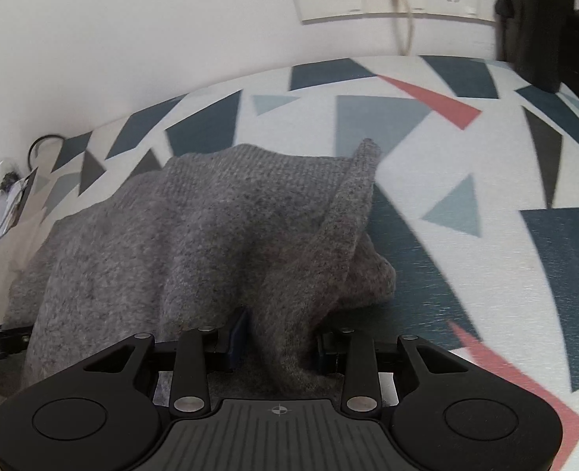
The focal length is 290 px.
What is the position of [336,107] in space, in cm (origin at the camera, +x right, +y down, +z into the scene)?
(5.0, -13.3, 28.3)

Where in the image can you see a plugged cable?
(411,25)

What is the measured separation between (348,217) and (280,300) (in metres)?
0.047

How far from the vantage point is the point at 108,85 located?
1.204 feet

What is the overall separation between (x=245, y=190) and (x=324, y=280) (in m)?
0.062

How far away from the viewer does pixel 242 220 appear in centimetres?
13.3

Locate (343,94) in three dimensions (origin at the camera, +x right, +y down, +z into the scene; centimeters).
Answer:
(6.1, -15.6, 29.5)

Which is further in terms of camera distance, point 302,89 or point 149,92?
point 149,92

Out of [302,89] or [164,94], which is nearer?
[302,89]

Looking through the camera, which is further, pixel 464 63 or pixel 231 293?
pixel 464 63

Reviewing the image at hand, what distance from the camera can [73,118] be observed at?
15.82 inches

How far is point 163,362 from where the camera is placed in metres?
0.078

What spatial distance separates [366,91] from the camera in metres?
0.292

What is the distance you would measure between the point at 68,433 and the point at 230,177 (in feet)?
0.454

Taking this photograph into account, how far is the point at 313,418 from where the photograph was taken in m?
0.050

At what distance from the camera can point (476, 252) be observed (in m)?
0.170

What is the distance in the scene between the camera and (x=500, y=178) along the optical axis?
196 mm

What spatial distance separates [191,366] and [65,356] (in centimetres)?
12.6
